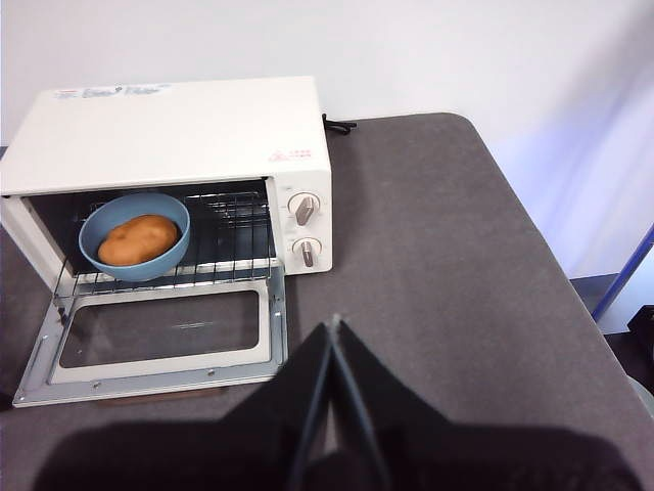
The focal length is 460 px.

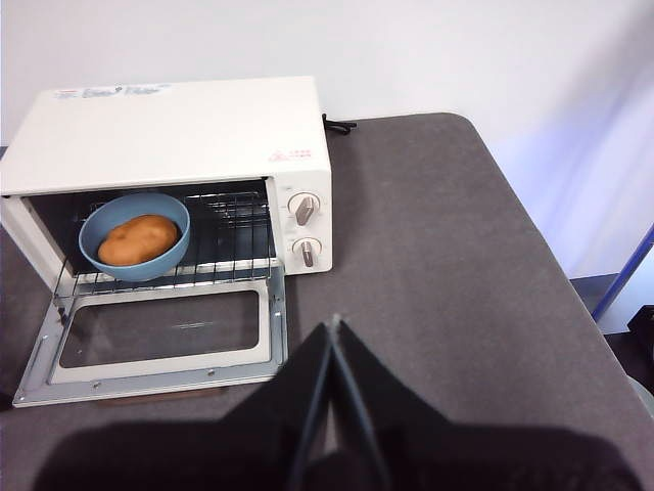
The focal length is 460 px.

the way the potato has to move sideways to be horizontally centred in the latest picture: right.
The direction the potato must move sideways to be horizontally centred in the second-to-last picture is right.
